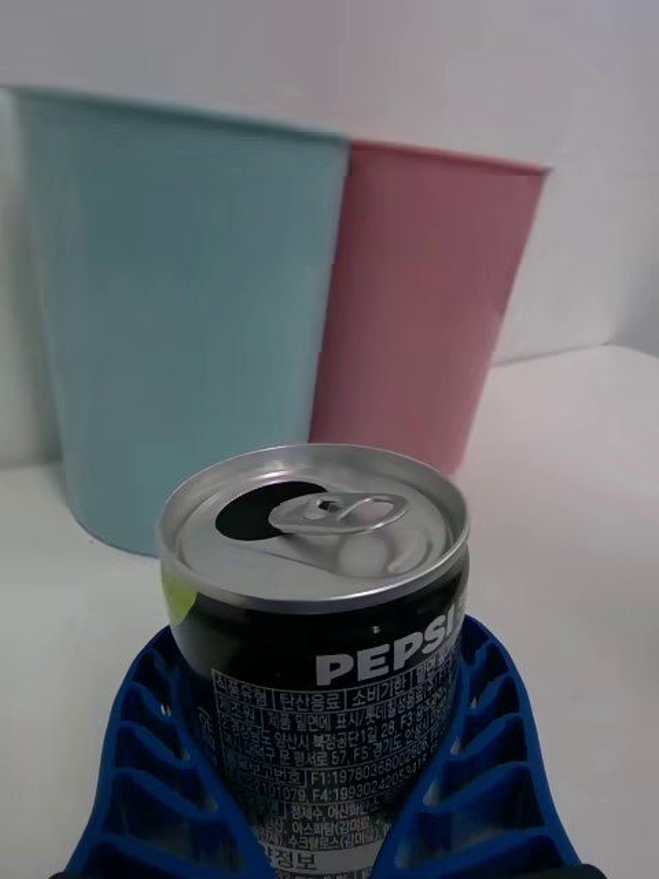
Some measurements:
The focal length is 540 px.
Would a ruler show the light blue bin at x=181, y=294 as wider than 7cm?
yes

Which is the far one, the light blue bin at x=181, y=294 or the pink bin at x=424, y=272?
pink bin

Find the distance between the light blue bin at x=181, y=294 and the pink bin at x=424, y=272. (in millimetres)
156

